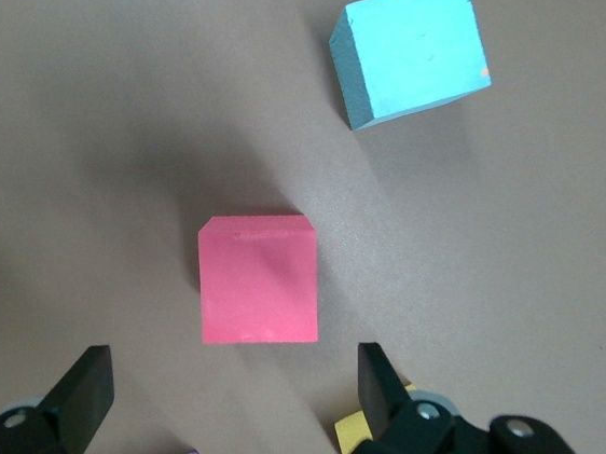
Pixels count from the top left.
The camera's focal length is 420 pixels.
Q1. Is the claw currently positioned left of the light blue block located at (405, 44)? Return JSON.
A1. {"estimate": true}

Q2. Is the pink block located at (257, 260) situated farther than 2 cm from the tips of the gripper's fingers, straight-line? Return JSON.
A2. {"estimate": true}

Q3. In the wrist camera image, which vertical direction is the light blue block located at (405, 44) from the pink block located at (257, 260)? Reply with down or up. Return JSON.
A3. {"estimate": "up"}

